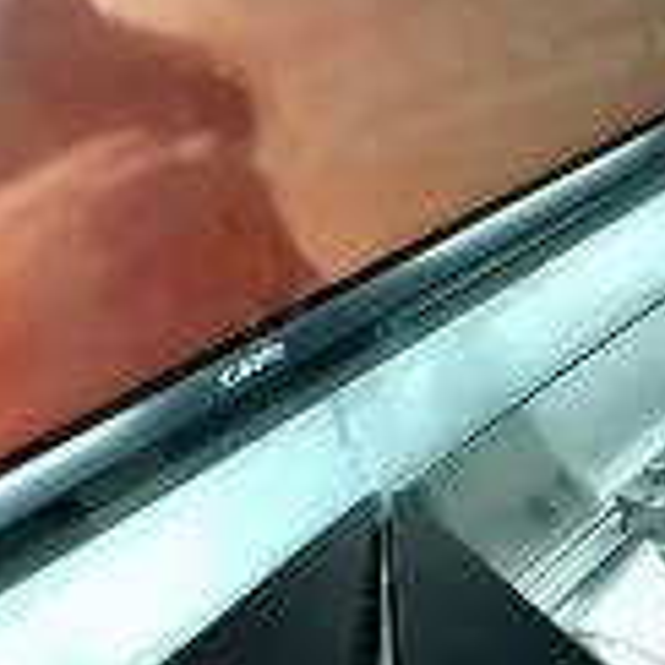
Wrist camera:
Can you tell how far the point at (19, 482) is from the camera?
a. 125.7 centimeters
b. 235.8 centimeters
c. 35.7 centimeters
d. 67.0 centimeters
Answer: c
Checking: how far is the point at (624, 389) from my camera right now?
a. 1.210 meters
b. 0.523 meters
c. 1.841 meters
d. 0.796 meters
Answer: b
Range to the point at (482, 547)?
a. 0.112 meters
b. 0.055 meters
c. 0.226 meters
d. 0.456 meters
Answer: d
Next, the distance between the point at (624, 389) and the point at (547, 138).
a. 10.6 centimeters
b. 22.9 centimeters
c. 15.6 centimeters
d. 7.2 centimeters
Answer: a
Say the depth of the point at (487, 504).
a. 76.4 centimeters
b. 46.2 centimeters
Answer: b
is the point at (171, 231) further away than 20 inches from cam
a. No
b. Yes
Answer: a
